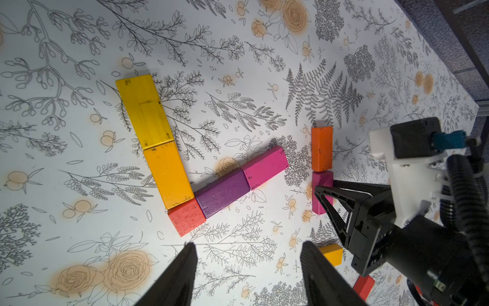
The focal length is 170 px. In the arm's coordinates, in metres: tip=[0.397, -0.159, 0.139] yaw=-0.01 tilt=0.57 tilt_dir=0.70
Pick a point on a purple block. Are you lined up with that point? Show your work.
Purple block: pixel (226, 189)
Where the gripper would land: (205, 191)
Gap right in the picture ≈ 0.024 m
Gap up in the picture ≈ -0.001 m
Picture right, in the arm's axes = (cos(yaw), sin(yaw)) = (cos(-0.01), sin(-0.01)) = (1.000, -0.010)
Picture up, in the arm's axes = (-sin(yaw), cos(yaw)) = (0.010, 1.000)
Move = gap right × picture right + gap up × picture up = 0.024 × (1.000, -0.010) + (-0.001) × (0.010, 1.000) = (0.024, -0.001) m
New position = tip + move = (0.397, -0.159) + (0.024, -0.001) = (0.421, -0.160) m
Distance to move = √(0.024² + (-0.001)²) = 0.024 m
Lined up (within 0.02 m)? 0.024 ≥ 0.02, so no
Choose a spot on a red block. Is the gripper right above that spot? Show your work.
Red block: pixel (186, 215)
Where the gripper would land: (205, 191)
Gap right in the picture ≈ -0.021 m
Gap up in the picture ≈ -0.020 m
Picture right, in the arm's axes = (cos(yaw), sin(yaw)) = (cos(-0.01), sin(-0.01)) = (1.000, -0.010)
Picture up, in the arm's axes = (-sin(yaw), cos(yaw)) = (0.010, 1.000)
Move = gap right × picture right + gap up × picture up = -0.021 × (1.000, -0.010) + (-0.020) × (0.010, 1.000) = (-0.021, -0.020) m
New position = tip + move = (0.397, -0.159) + (-0.021, -0.020) = (0.376, -0.179) m
Distance to move = √((-0.021)² + (-0.020)²) = 0.029 m
Lined up (within 0.02 m)? 0.029 ≥ 0.02, so no
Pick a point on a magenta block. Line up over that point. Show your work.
Magenta block: pixel (267, 165)
Where the gripper would land: (205, 191)
Gap right in the picture ≈ 0.078 m
Gap up in the picture ≈ 0.022 m
Picture right, in the arm's axes = (cos(yaw), sin(yaw)) = (cos(-0.01), sin(-0.01)) = (1.000, -0.010)
Picture up, in the arm's axes = (-sin(yaw), cos(yaw)) = (0.010, 1.000)
Move = gap right × picture right + gap up × picture up = 0.078 × (1.000, -0.010) + 0.022 × (0.010, 1.000) = (0.078, 0.021) m
New position = tip + move = (0.397, -0.159) + (0.078, 0.021) = (0.475, -0.138) m
Distance to move = √(0.078² + 0.021²) = 0.081 m
Already lined up (within 0.02 m)? 0.081 ≥ 0.02, so no
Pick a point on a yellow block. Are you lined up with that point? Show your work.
Yellow block: pixel (140, 97)
Where the gripper would land: (205, 191)
Gap right in the picture ≈ -0.055 m
Gap up in the picture ≈ 0.090 m
Picture right, in the arm's axes = (cos(yaw), sin(yaw)) = (cos(-0.01), sin(-0.01)) = (1.000, -0.010)
Picture up, in the arm's axes = (-sin(yaw), cos(yaw)) = (0.010, 1.000)
Move = gap right × picture right + gap up × picture up = -0.055 × (1.000, -0.010) + 0.090 × (0.010, 1.000) = (-0.054, 0.091) m
New position = tip + move = (0.397, -0.159) + (-0.054, 0.091) = (0.343, -0.068) m
Distance to move = √((-0.054)² + 0.091²) = 0.106 m
Lined up (within 0.02 m)? 0.106 ≥ 0.02, so no
